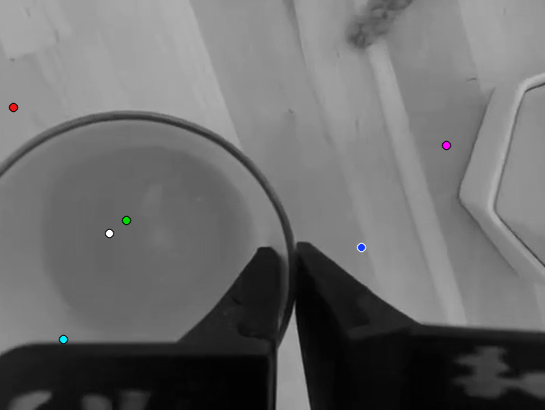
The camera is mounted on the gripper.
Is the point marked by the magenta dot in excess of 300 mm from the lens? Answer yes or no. No.
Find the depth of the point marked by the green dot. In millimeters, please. About 126 mm.
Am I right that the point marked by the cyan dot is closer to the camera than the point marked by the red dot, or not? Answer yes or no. Yes.
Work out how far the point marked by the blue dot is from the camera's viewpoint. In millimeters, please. About 204 mm.
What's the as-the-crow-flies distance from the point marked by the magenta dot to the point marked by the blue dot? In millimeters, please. About 71 mm.
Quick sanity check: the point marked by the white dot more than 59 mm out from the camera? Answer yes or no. Yes.
